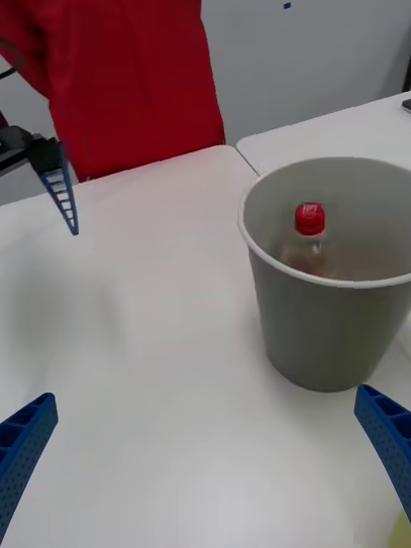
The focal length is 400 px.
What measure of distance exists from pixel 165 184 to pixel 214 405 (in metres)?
0.523

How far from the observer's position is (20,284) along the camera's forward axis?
27.13 inches

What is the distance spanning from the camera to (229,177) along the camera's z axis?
85.5 centimetres

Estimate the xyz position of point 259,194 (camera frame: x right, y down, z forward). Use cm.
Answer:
(5.9, -8.7, 44.0)

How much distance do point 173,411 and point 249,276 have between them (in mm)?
256

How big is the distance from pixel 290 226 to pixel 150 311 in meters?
0.254

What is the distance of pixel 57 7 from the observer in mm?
733

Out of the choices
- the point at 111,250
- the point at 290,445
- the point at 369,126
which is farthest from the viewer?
the point at 369,126

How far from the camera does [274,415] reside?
483 millimetres

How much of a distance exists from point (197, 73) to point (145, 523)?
2.753 ft

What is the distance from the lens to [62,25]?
29.60 inches

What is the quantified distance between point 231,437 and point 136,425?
11.9 centimetres

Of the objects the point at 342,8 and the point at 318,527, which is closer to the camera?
the point at 318,527

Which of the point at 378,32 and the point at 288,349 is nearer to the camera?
the point at 288,349

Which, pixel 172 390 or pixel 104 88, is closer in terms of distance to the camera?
pixel 172 390

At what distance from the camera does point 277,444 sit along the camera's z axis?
45.8cm

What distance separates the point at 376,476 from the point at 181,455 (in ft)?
0.714

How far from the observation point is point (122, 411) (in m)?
0.503

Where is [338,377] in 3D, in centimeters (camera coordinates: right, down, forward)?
(15.6, 12.2, 45.9)

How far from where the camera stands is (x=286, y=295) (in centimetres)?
37.2

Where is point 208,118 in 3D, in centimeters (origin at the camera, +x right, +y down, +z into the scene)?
(0.7, -36.2, 93.8)

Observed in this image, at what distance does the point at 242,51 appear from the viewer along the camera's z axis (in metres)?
1.613

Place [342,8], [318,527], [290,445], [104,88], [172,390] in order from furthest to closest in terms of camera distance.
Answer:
1. [342,8]
2. [104,88]
3. [172,390]
4. [290,445]
5. [318,527]
